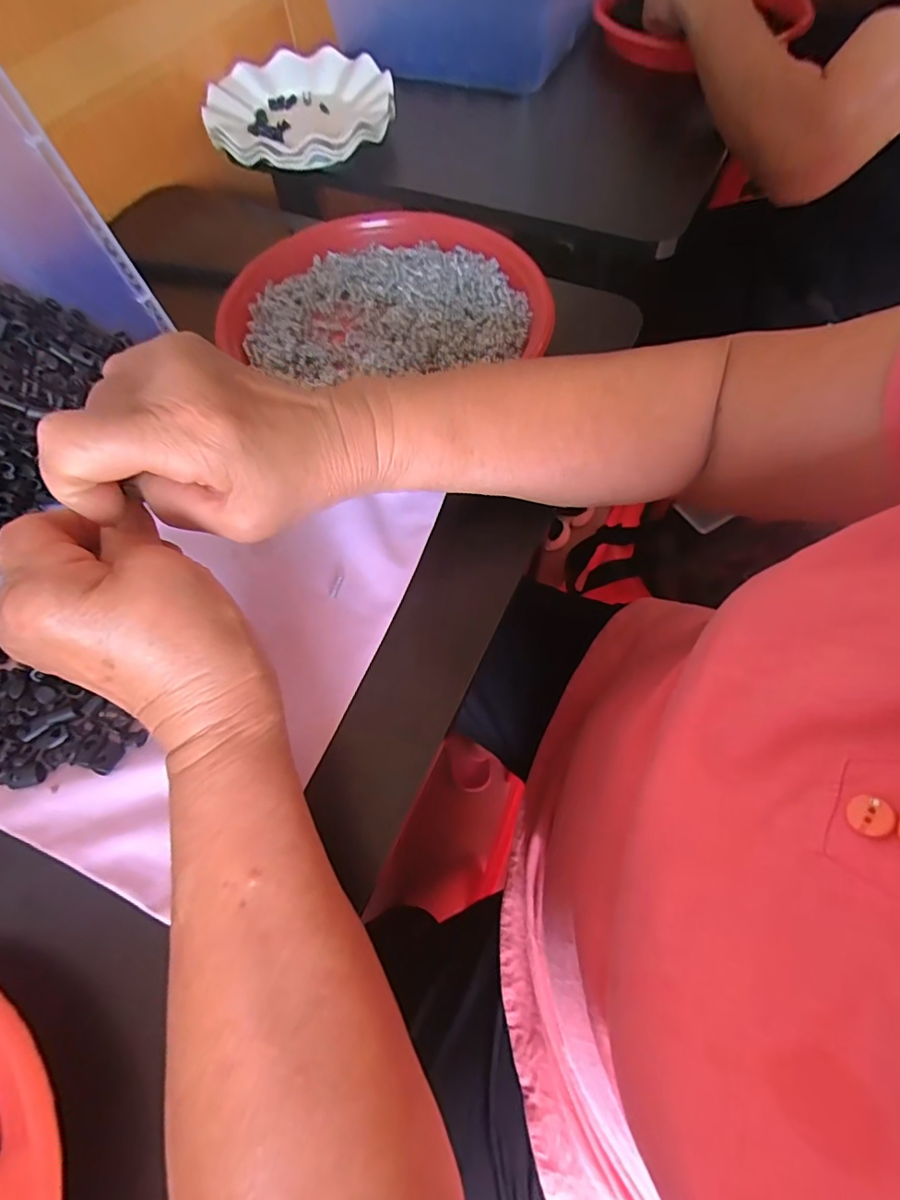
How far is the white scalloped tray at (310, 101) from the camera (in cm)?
52.2
